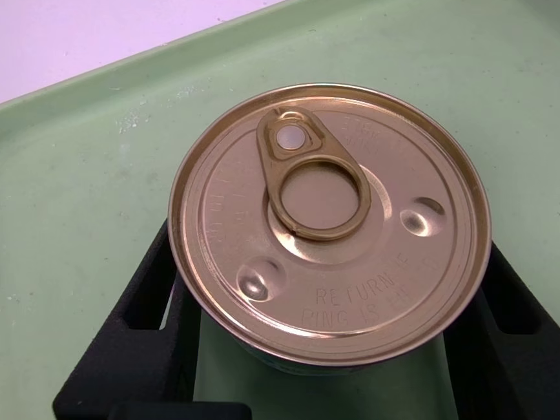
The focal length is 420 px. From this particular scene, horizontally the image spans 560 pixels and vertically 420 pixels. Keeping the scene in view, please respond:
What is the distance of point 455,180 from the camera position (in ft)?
0.302

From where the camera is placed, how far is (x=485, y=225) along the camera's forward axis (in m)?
0.086

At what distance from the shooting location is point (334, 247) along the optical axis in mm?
85

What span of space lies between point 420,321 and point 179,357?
46 mm

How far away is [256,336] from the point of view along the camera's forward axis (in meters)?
0.077

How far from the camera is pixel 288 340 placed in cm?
7.7

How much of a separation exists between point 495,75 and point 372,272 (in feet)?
0.347

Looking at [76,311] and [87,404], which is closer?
[87,404]

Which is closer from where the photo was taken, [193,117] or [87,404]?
[87,404]

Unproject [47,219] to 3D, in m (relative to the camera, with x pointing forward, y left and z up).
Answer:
(0.135, 0.075, -0.003)

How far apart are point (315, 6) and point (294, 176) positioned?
102 mm

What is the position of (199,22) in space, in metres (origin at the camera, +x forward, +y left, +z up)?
(0.176, 0.034, 0.078)

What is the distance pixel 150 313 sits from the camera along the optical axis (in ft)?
0.301

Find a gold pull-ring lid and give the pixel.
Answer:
[329,223]

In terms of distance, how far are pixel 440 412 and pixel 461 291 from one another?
41 mm

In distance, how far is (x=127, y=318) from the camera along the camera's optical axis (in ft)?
0.277

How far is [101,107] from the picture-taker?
0.508 ft

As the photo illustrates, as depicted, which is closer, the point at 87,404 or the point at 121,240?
the point at 87,404
